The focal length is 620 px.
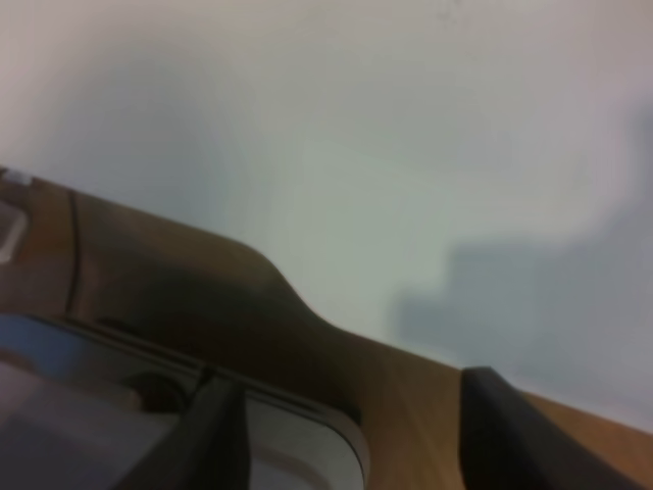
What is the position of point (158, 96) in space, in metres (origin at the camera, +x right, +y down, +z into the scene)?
(-0.090, -0.079, 0.330)

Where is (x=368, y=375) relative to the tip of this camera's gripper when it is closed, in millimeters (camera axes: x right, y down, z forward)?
(18, 37, 199)

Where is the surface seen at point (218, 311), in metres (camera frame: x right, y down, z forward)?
(-0.061, 0.037, 0.348)

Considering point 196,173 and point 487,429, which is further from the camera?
point 196,173

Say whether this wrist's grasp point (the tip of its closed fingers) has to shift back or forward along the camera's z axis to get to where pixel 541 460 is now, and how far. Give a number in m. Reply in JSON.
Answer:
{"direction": "back", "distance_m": 0.036}

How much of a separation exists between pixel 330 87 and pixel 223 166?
0.224ft

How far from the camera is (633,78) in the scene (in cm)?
30.0

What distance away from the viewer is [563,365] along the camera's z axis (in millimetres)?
294

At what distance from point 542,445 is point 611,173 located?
24.3cm

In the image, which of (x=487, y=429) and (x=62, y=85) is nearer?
(x=487, y=429)

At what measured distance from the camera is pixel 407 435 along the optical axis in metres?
0.32

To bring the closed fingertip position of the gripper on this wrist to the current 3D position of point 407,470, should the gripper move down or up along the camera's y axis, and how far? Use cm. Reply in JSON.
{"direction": "down", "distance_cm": 8.4}

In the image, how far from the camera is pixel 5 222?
1.236ft

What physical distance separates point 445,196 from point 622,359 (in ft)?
0.37

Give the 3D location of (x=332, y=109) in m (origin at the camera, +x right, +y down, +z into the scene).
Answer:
(0.002, -0.070, 0.318)

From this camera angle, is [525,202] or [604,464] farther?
[525,202]

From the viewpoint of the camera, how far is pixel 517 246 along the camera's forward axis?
30.1 cm

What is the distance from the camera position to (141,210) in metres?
0.33

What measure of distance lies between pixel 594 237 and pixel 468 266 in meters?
0.06

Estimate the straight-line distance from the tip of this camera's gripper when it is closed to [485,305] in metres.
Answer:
0.20

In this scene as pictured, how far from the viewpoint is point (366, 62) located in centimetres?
31.8

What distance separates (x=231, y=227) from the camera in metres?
0.32

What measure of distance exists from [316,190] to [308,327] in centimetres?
7.2

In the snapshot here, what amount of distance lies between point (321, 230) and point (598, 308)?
0.449 feet

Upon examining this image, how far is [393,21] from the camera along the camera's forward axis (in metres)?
0.32
